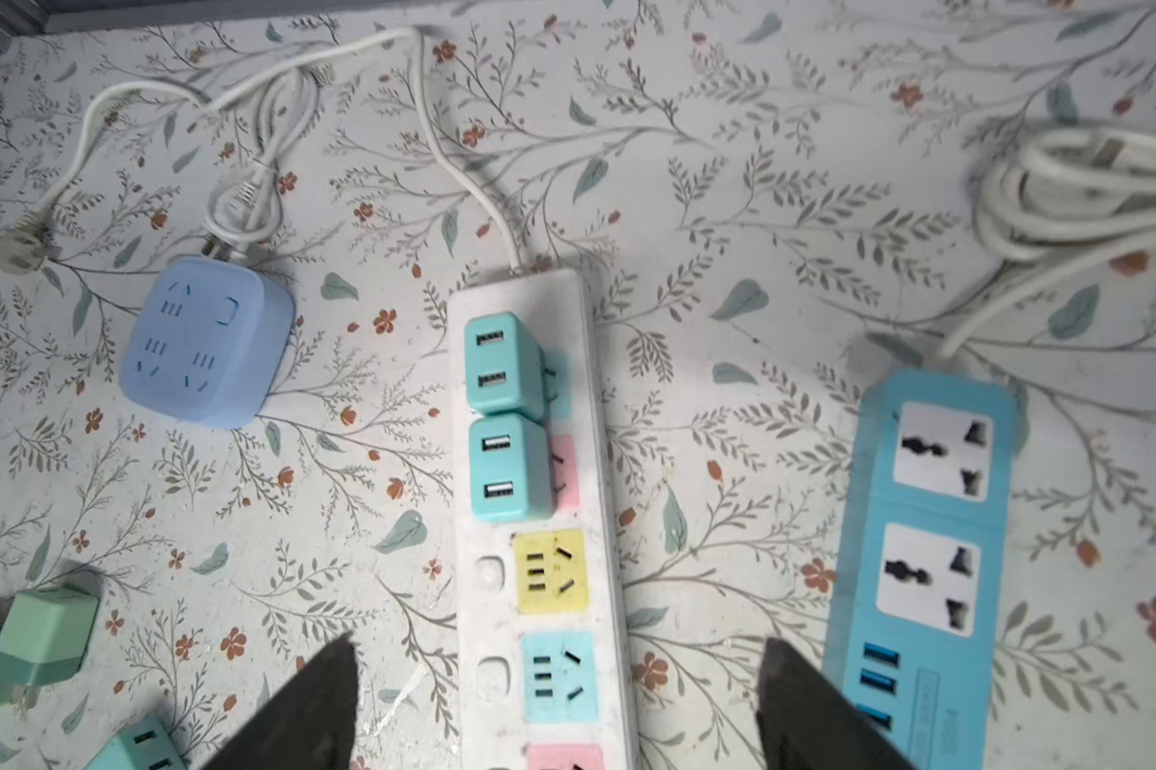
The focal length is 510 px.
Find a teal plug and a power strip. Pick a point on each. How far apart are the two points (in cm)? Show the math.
Teal plug: at (512, 495), depth ≈ 20.4 cm
Power strip: at (547, 701), depth ≈ 22.6 cm
Gap across the image ≈ 9.2 cm
Depth gap = 22.6 - 20.4 = 2.2 cm
Total distance = √(gap across the image² + depth gap²) = √(9.2² + 2.2²) = 9.5 cm
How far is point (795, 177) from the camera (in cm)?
28.5
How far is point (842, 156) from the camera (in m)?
0.281
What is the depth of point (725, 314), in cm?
27.7
